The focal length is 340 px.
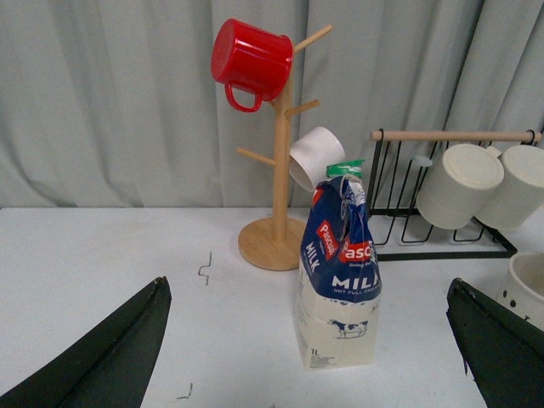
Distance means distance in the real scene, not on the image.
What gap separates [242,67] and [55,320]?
1.215 feet

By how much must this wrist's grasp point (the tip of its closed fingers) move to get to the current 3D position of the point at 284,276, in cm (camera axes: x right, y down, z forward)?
(0.8, 7.4, 37.8)

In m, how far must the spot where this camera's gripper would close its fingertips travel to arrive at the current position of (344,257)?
0.172

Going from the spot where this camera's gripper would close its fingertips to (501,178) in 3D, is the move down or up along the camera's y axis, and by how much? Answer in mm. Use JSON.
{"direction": "up", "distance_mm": 60}

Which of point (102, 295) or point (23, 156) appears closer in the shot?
point (102, 295)

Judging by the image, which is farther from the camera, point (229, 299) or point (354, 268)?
point (229, 299)

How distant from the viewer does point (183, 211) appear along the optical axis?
2.036 ft

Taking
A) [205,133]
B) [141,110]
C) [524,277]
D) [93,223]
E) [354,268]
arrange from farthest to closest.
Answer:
[93,223], [205,133], [141,110], [524,277], [354,268]

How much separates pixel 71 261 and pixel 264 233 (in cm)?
29.1

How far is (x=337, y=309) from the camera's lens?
29.9 cm

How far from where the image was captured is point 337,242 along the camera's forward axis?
29.8 centimetres

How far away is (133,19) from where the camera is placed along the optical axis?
1.392 ft

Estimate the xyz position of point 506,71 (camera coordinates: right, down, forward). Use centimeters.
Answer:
(34.1, -20.1, 48.9)

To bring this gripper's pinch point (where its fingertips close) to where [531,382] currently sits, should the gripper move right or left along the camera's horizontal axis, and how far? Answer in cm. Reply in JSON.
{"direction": "right", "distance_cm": 4.6}

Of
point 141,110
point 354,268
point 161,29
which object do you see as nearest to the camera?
point 354,268

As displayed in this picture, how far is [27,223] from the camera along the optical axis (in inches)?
22.70

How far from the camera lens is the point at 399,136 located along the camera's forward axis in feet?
1.557

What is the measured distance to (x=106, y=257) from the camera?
50.9 centimetres

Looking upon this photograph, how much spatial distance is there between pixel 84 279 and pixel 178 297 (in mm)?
142

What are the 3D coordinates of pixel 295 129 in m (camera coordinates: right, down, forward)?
(0.036, -0.124, 0.527)

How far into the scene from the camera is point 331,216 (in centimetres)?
31.8

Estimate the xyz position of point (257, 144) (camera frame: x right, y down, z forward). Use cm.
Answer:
(-2.4, -10.3, 53.8)

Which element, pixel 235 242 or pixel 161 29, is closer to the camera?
pixel 161 29

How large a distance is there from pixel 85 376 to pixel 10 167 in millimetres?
639

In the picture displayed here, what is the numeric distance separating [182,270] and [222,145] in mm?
200

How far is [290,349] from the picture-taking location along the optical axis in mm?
380

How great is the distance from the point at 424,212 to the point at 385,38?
0.825 ft
